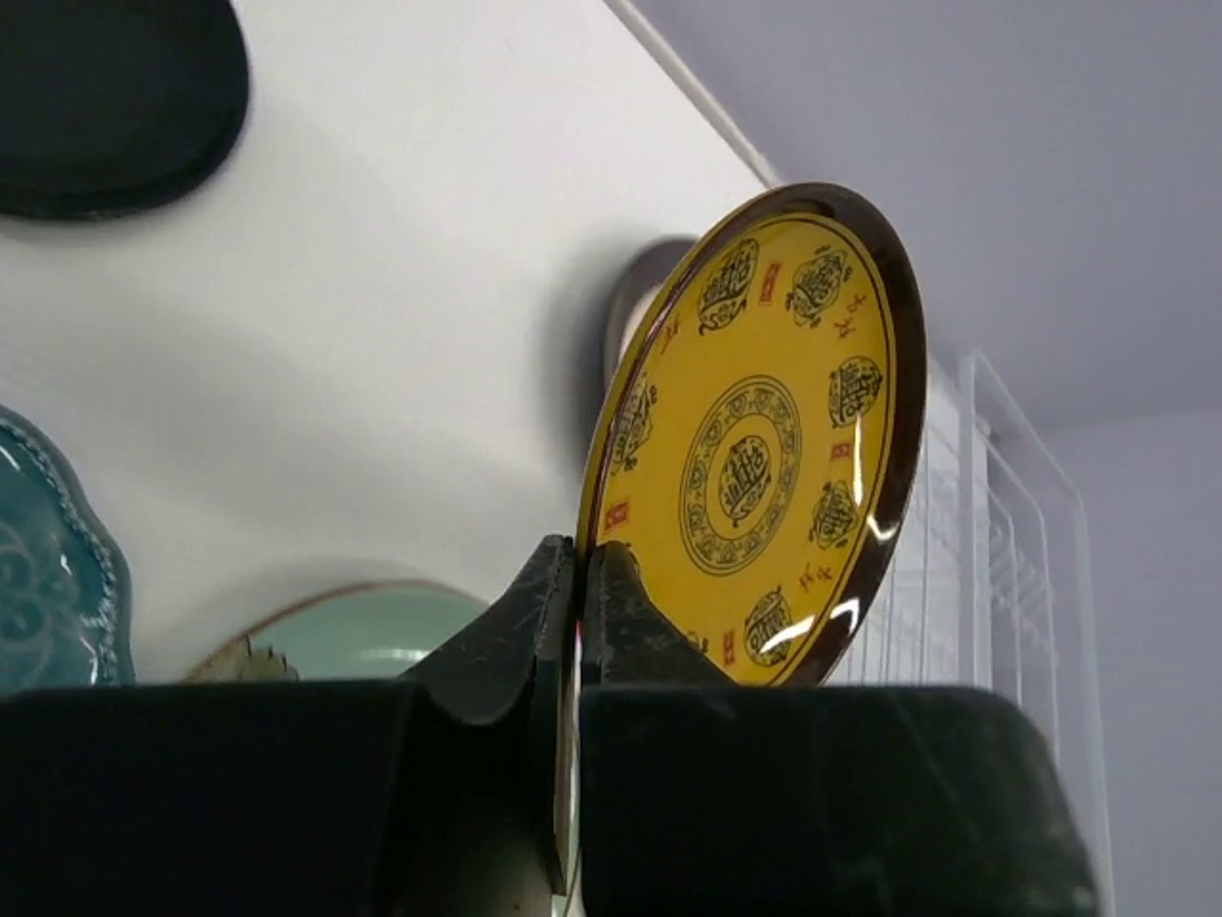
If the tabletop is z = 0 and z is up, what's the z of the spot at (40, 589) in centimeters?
1.6 centimeters
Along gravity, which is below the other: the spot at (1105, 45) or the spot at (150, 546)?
The spot at (150, 546)
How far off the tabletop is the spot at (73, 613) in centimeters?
1.8 centimeters
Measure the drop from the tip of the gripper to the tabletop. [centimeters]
18.1 centimeters
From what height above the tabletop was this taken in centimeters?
28.8 centimeters
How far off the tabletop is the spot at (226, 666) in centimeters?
1.7 centimeters
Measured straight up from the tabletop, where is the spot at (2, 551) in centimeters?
1.6 centimeters
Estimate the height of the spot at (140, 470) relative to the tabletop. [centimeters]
0.0 centimeters
